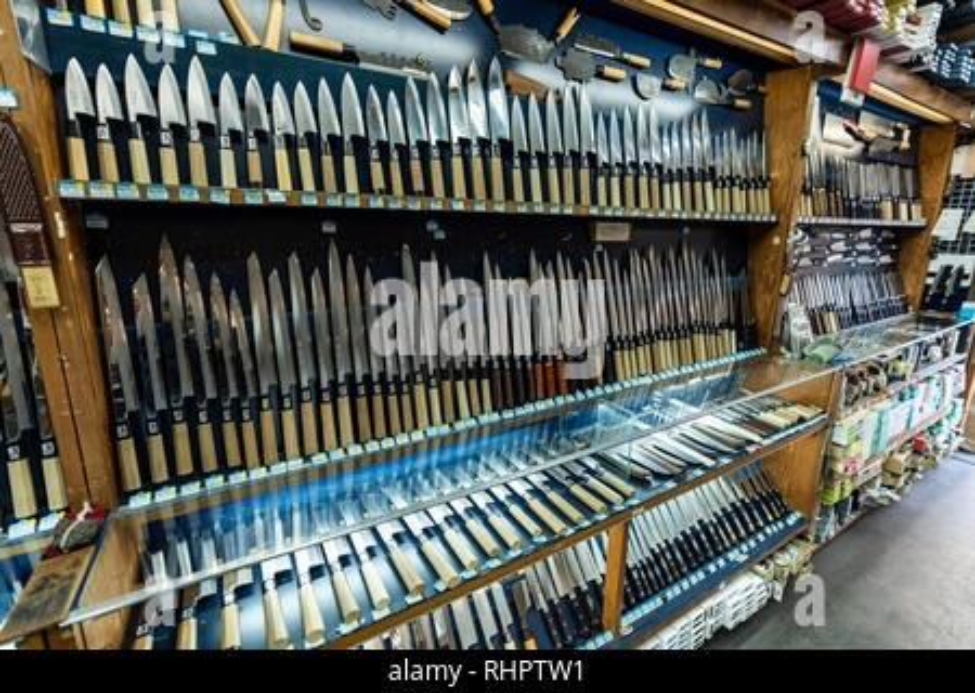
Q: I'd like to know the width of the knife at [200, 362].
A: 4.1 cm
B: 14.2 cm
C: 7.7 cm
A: A
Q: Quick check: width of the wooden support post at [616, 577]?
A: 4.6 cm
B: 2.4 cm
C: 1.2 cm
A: A
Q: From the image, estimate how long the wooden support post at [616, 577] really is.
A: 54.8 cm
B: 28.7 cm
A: B
